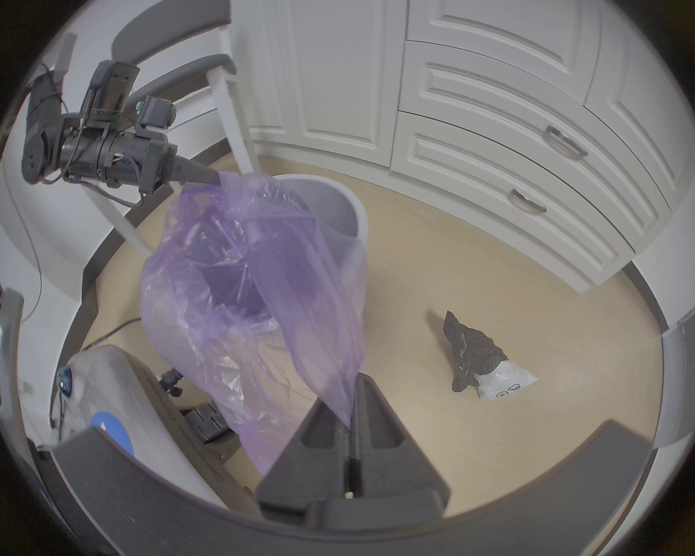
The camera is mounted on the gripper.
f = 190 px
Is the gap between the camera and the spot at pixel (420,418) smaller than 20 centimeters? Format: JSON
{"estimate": false}
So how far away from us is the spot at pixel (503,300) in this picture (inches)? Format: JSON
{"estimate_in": 15.5}
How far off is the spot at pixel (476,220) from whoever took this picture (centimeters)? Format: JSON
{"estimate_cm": 49.7}
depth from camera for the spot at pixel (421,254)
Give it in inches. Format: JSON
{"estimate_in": 18.4}
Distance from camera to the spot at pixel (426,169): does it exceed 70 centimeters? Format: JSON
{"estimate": false}
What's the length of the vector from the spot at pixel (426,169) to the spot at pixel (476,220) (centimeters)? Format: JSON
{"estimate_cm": 21.8}
